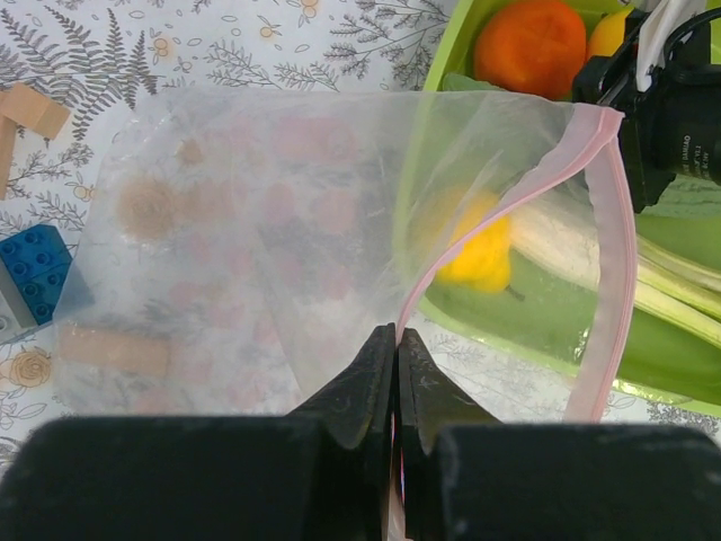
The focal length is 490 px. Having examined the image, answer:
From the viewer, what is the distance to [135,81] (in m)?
0.376

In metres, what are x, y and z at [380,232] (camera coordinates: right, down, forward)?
(0.016, -0.029, 0.370)

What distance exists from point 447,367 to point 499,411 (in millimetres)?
56

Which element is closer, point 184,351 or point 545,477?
point 545,477

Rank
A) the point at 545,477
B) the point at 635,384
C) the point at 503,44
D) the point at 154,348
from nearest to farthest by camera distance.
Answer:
the point at 545,477, the point at 635,384, the point at 503,44, the point at 154,348

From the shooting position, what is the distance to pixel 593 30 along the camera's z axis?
35.3 centimetres

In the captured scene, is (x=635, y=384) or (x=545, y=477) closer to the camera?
(x=545, y=477)

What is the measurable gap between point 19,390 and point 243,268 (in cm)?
18.2

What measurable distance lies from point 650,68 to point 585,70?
31 millimetres

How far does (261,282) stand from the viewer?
14.88 inches

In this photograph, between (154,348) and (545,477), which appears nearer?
(545,477)

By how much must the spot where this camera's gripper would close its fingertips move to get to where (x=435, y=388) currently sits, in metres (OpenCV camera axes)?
(0.003, 0.003, -0.055)

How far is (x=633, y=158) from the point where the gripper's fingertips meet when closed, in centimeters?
18.4

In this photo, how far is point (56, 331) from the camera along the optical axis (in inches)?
14.35

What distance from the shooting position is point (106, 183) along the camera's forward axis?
0.375 m

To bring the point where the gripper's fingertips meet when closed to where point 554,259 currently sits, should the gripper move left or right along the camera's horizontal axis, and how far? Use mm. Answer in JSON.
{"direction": "right", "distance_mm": 133}

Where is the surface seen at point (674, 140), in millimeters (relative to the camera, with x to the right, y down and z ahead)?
(160, -66, 232)

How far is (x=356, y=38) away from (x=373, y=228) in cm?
15.0

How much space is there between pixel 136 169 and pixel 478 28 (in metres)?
0.272

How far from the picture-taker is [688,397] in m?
0.310

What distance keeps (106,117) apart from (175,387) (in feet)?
0.678

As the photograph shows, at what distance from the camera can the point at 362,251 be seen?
1.237ft

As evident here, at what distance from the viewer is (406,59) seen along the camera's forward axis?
1.255ft

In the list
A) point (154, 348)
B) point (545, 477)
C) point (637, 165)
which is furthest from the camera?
point (154, 348)

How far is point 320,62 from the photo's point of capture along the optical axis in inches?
14.98

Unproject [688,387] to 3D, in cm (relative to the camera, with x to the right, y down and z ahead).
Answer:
(24.6, 8.8, 33.9)

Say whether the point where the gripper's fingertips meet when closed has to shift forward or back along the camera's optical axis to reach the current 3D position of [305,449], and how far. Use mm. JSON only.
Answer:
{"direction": "back", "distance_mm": 113}
